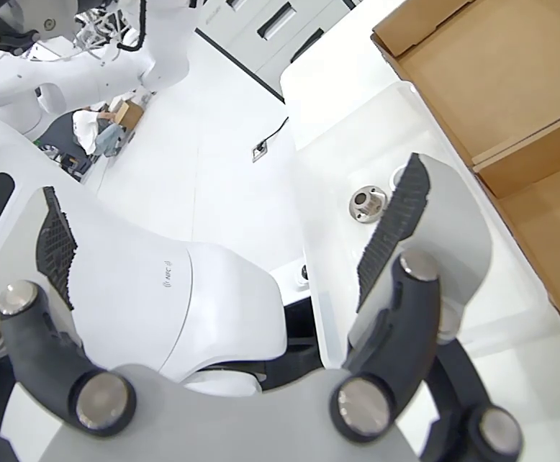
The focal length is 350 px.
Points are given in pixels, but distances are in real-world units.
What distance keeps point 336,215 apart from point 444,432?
48.1 cm

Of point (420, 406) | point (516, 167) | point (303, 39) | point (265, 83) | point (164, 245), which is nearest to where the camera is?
point (516, 167)

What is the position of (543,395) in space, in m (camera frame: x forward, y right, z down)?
(0.336, 0.226, 0.142)

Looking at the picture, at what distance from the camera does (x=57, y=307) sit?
3.01 inches

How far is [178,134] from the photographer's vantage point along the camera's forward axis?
3228 millimetres

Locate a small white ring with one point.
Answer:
(397, 176)

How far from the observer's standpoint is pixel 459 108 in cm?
46.8

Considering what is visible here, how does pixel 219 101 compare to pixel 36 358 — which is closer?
pixel 36 358

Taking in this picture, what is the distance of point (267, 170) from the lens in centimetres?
193.9

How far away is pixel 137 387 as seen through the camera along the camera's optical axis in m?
0.061

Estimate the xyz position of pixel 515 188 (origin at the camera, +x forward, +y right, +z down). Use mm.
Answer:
(391, 251, -44)

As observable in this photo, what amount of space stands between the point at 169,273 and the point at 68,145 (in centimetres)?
420.1

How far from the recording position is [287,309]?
1.038 metres

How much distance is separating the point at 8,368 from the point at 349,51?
756mm

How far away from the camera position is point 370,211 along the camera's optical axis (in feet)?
1.639

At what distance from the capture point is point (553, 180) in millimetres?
372

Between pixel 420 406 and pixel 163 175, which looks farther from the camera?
pixel 163 175

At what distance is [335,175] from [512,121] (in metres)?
0.251
